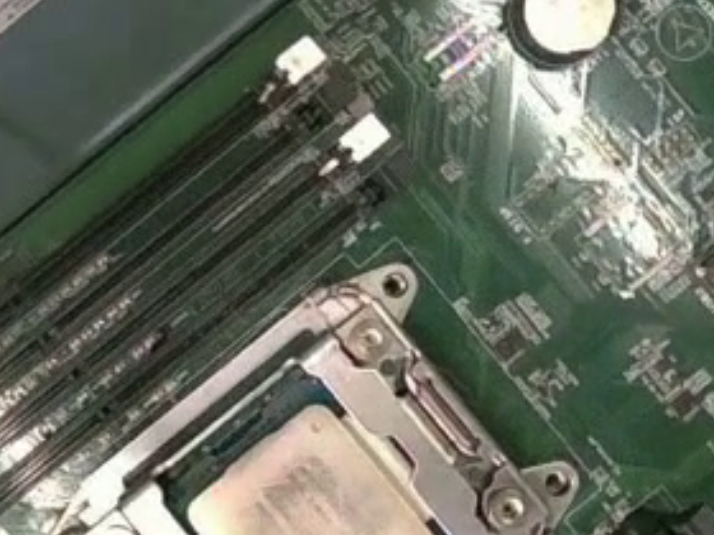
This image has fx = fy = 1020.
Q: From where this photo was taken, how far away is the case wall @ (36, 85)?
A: 0.146 m
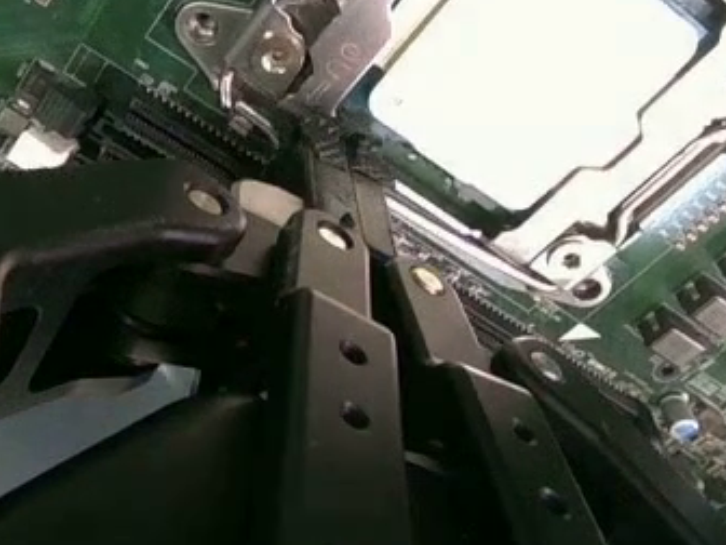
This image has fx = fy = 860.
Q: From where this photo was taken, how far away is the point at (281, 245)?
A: 0.118 m
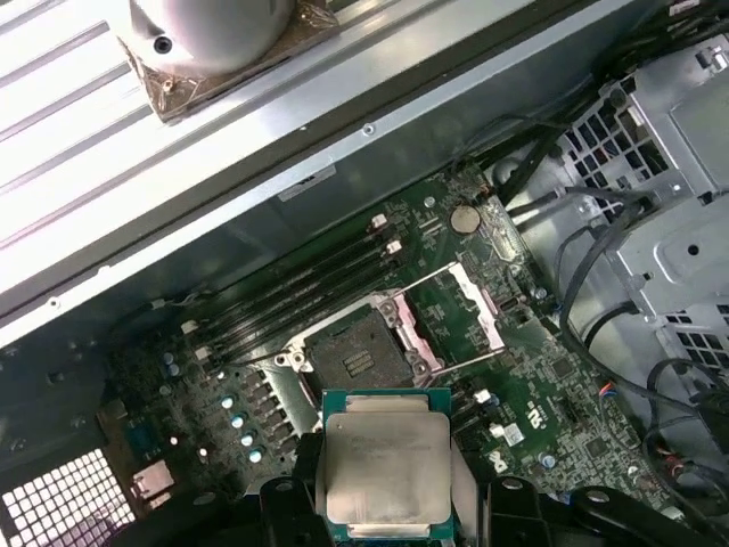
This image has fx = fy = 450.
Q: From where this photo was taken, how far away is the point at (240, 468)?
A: 0.311 m
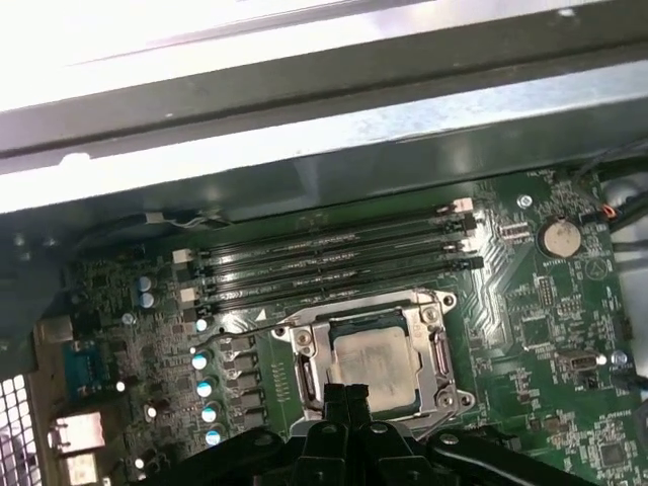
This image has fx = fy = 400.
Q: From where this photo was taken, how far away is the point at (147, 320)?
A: 0.222 m
